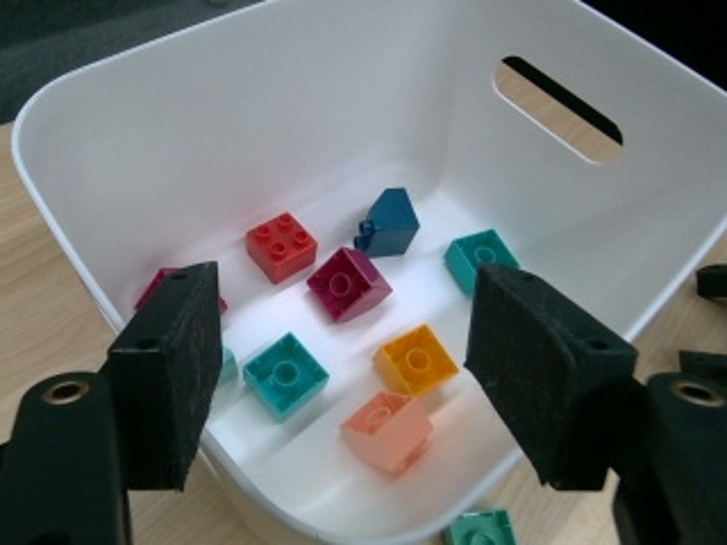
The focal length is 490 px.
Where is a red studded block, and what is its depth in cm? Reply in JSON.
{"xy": [282, 244], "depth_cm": 28.8}
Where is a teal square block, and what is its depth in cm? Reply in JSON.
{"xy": [475, 248], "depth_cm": 31.0}
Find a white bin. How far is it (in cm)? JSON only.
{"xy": [312, 103], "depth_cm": 27.0}
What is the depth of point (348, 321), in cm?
29.2
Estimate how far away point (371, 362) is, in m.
0.281
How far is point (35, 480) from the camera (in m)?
0.053
